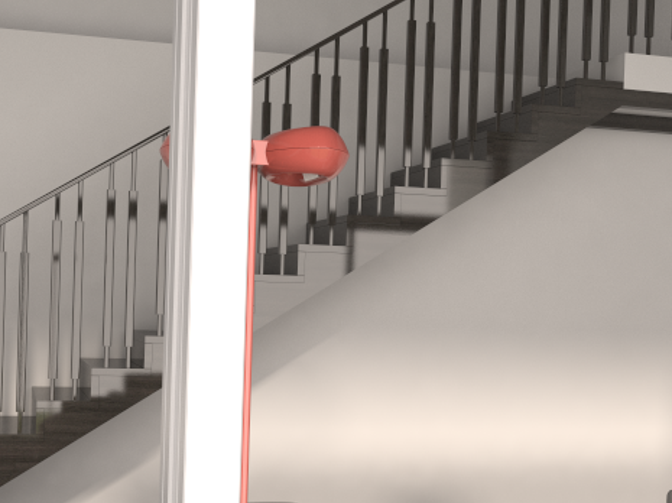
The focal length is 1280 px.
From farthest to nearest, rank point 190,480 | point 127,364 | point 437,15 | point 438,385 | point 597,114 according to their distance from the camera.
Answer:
point 437,15 > point 438,385 > point 597,114 > point 127,364 > point 190,480

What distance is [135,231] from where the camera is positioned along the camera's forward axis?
273 inches

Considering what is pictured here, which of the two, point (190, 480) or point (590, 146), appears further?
point (590, 146)

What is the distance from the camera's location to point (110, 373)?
6870 millimetres

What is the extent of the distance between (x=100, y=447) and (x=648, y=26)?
4.19m

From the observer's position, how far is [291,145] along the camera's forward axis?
235 centimetres

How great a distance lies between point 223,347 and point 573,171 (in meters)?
7.65

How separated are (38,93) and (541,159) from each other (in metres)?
3.27

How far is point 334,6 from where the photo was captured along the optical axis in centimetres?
931

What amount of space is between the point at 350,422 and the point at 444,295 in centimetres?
104

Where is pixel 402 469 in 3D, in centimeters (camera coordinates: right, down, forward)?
(44, 142, 831)

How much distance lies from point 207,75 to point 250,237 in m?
1.23

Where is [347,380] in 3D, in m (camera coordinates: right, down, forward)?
(0.08, 0.83, 8.22)

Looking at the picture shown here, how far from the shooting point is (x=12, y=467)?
265 inches

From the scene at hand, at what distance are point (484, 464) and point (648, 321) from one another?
1537 millimetres

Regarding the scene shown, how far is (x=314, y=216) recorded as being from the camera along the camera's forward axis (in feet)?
23.6

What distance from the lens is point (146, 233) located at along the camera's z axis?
7.93 metres

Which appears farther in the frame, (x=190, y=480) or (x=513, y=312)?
(x=513, y=312)

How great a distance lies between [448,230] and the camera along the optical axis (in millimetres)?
8427

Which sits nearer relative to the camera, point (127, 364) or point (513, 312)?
point (127, 364)

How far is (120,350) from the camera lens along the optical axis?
7.88 meters

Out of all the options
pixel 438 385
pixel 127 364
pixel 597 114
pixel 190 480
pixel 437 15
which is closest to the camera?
pixel 190 480

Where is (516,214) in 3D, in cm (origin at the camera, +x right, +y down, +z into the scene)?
(121, -25, 855)
